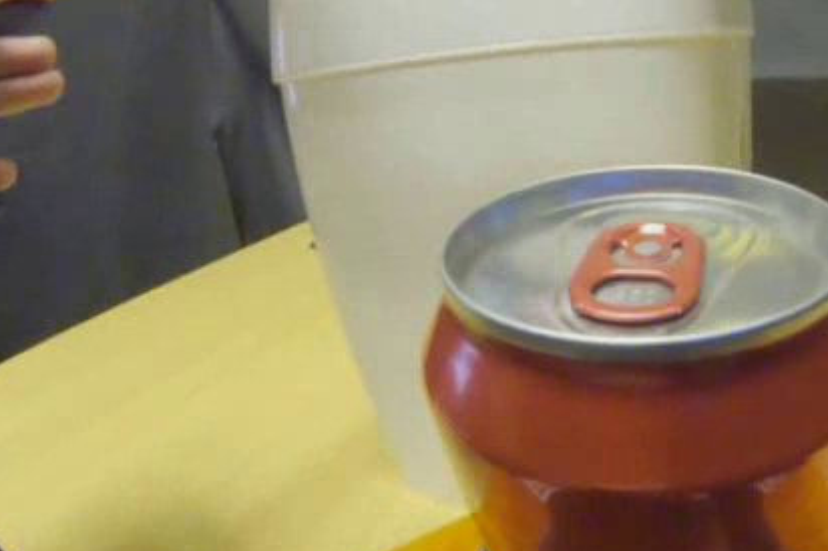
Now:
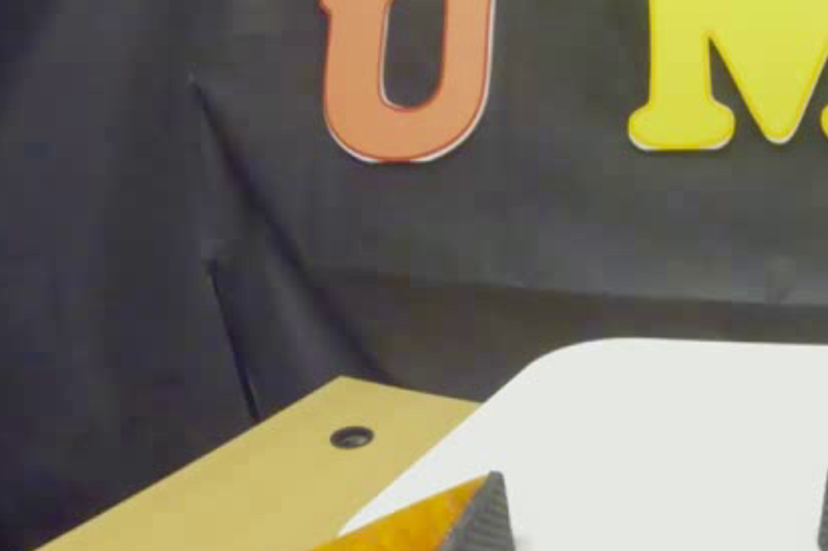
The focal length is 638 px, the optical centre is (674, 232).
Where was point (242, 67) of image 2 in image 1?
out of view
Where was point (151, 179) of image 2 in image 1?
[169, 62]
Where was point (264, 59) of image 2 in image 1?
out of view
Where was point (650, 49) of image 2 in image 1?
out of view
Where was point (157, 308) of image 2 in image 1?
[170, 174]
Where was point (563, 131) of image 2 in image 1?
out of view
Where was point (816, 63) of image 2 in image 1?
out of view
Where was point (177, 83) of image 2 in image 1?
out of view
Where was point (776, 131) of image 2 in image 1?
out of view
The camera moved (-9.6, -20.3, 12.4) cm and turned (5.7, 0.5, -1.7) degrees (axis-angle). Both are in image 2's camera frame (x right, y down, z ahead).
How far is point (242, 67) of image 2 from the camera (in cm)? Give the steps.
Match in image 1: out of view, so can't triangulate
Depth ≈ 80.7 cm
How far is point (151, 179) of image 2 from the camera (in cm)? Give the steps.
Match in image 1: (169, 62)
Lens distortion: too large to triangulate
Depth ≈ 77.4 cm
